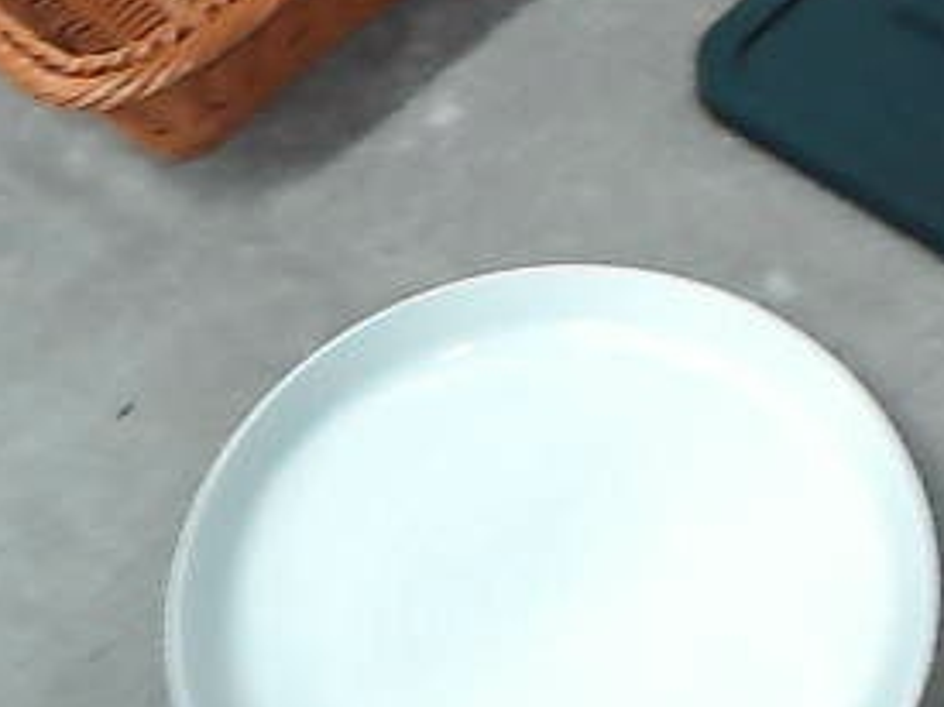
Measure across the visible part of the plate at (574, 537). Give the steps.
Real size: about 18.6 cm
Edges: (168, 631), (935, 577)
Apparent size = sqrt((935 - 168)^2 + (631 - 577)^2) = 769 px
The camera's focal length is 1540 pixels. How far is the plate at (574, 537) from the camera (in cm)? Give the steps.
Depth = focal length * real size / apparent size = 1540 * 18.6 / 769 = 37.2 cm
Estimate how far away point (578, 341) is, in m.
0.424
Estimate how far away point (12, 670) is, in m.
0.409
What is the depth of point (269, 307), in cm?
45.8
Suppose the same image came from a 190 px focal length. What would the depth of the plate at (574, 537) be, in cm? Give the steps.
Depth = focal length * real size / apparent size = 190 * 18.6 / 769 = 4.6 cm
